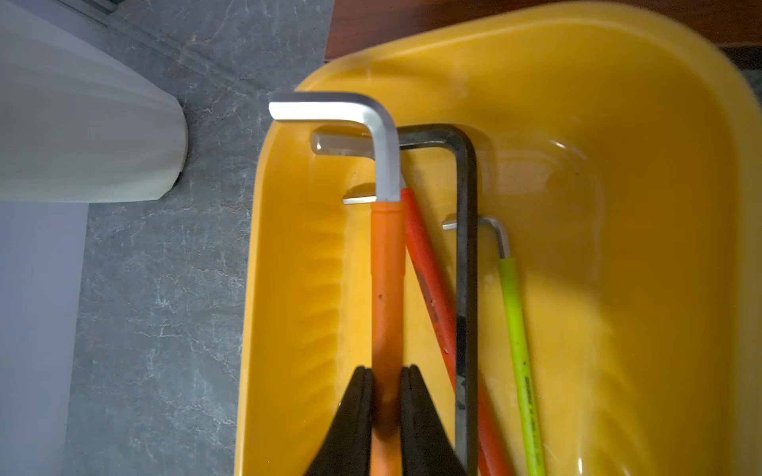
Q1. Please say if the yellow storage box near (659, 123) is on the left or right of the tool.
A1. From what I can see, right.

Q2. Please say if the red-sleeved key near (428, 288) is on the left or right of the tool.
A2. From what I can see, right.

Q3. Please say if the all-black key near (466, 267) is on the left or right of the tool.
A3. From what I can see, right.

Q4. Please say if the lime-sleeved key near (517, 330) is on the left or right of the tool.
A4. From what I can see, right.

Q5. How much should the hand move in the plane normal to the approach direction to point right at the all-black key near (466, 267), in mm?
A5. You'd move 38 mm right and 20 mm up.

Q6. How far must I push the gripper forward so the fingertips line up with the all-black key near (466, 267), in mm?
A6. Approx. 41 mm.

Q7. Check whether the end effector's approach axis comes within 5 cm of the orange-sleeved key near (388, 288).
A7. yes

